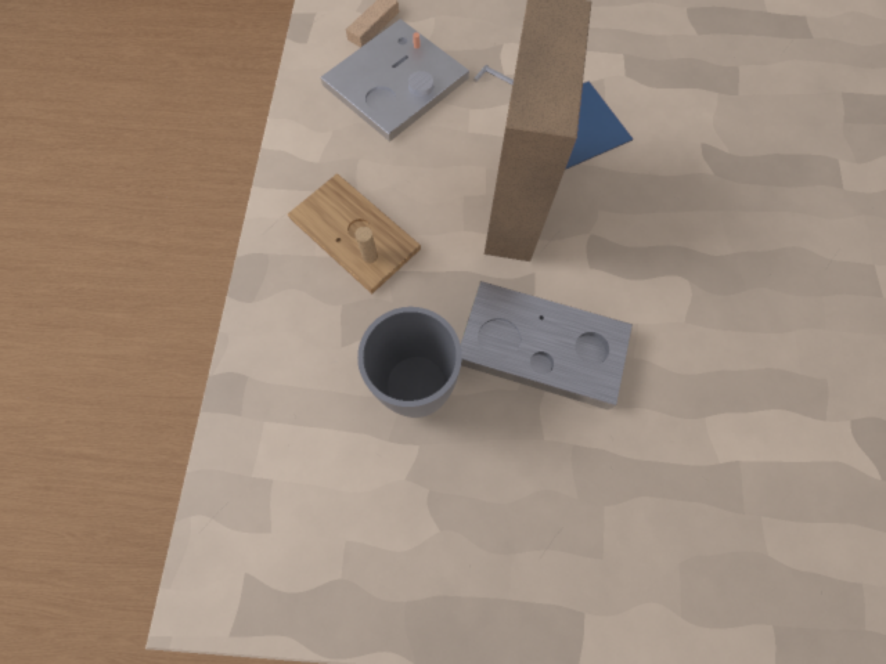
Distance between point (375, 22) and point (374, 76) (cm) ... 7.4 cm
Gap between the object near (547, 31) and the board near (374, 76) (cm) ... 9.1 cm
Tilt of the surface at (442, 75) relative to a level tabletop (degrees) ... 0°
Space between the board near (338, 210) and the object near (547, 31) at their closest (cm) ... 5.9 cm
